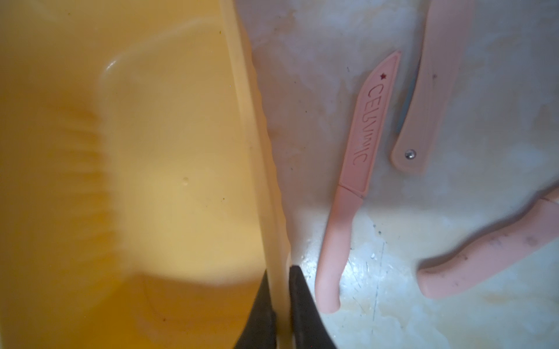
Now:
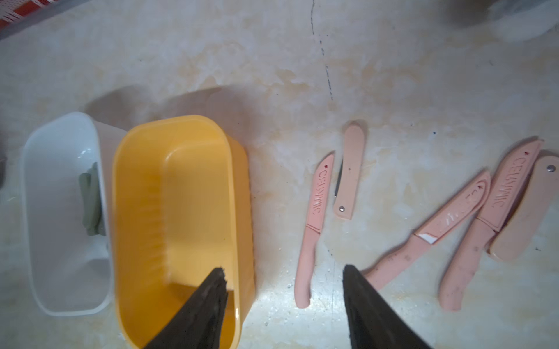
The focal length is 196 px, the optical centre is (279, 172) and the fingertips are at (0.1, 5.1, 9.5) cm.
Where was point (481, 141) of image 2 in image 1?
out of view
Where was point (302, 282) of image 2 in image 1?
[329, 276]
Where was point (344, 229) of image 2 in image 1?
[407, 191]
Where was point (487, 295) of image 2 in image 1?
out of view
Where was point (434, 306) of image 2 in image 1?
[554, 317]
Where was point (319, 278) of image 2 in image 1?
[356, 268]
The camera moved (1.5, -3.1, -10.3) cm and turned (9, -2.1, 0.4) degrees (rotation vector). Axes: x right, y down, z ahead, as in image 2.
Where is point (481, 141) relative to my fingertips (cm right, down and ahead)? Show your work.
Same point in image 1: out of view, so can't triangulate
Estimated depth ≈ 19.6 cm
Right of the camera ≈ 20.2 cm
Down from the camera ≈ -2.9 cm
From the fingertips = (right, down, depth) - fingertips = (20.2, -2.9, 19.6) - (0.1, 5.1, 9.5) = (20.1, -8.0, 10.1) cm
Between the fingers? no
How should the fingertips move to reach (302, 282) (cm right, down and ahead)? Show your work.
Same point in image 1: (329, 276)
Lens distortion: small
Corrected for the turn = (329, 276) rotated by (-9, 2.1, -0.4) degrees = (343, 320)
Shift in x = 343 - 302 = 41 px
Pixels from centre = 343 - 279 = 64 px
Depth = (focal length · move right - pixels from centre · move ahead) / shift = (196 · 1.5 - 64 · (-10.3)) / 41 = (294 - (-659.2)) / 41 = 953.2 / 41 = 23.2 cm
Right of the camera ≈ 2.7 cm
Down from the camera ≈ 12.2 cm
From the fingertips = (right, down, depth) - fingertips = (2.7, 12.2, 23.2) - (0.1, 5.1, 9.5) = (2.6, 7.1, 13.7) cm
Between the fingers? no
